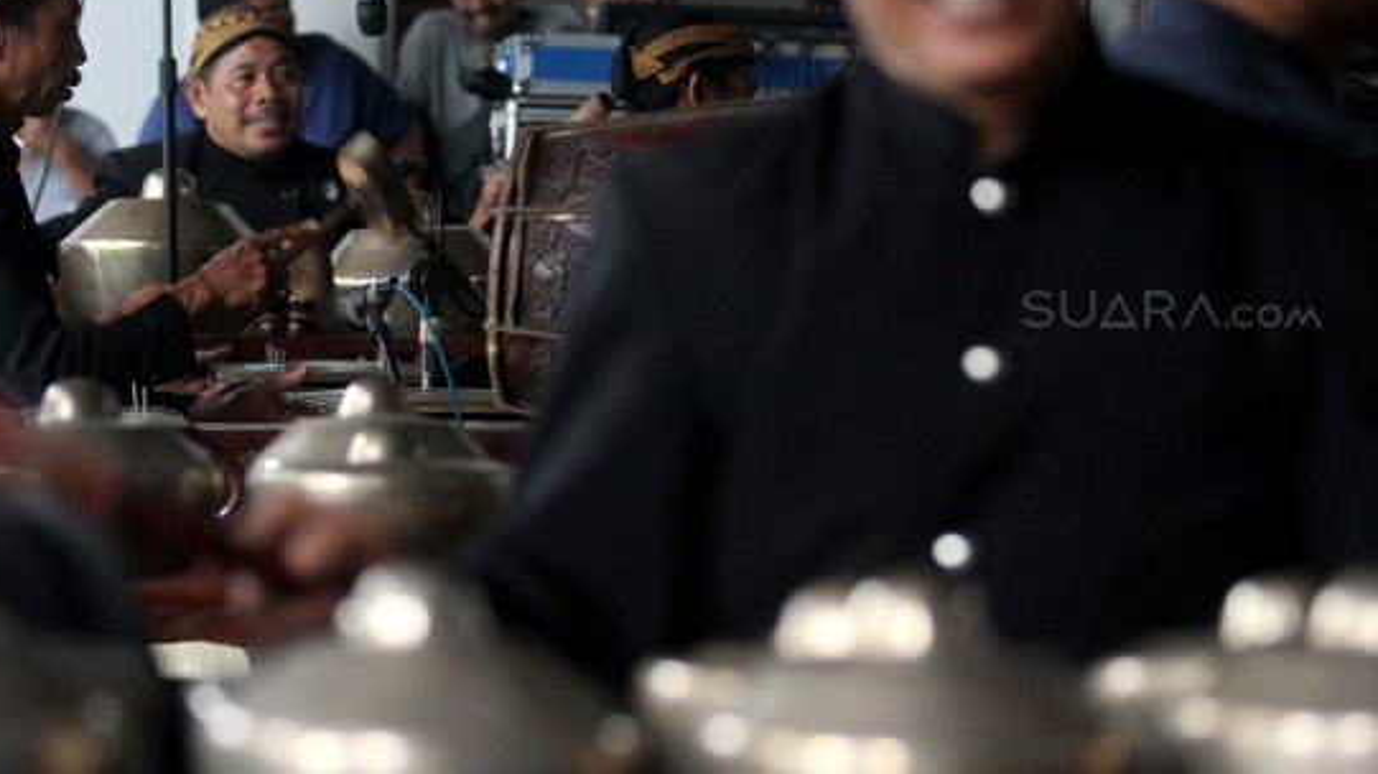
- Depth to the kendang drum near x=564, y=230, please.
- 4.88 m
